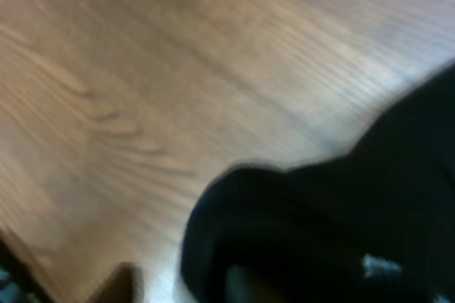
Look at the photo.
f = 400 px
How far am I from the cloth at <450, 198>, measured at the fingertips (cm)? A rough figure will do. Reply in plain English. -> Looks like 25 centimetres.
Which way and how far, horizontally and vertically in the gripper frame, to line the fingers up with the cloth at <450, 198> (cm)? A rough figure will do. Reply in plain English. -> Move the gripper 18 centimetres to the right and 8 centimetres down.
